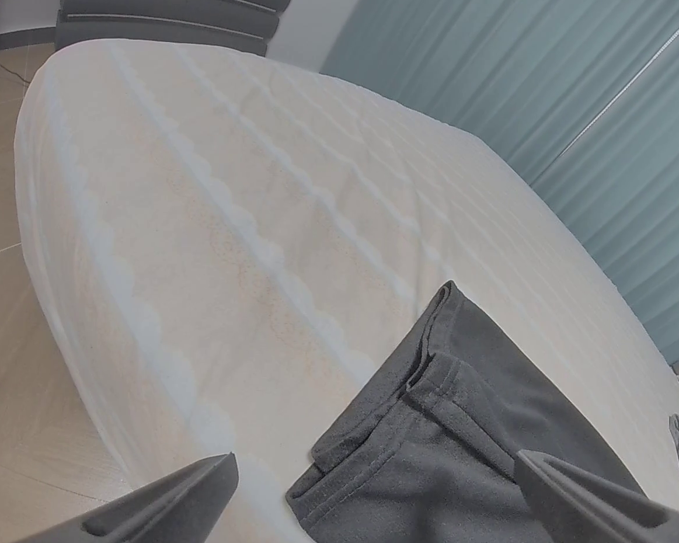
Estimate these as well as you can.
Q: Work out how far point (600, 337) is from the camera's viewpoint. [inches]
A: about 16.0 inches
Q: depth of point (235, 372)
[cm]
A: about 12.5 centimetres
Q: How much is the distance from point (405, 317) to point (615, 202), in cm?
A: about 166.2 centimetres
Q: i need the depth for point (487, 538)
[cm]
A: about 10.4 centimetres
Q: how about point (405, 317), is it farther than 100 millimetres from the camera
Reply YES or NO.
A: YES
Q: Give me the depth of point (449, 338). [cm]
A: about 19.6 centimetres
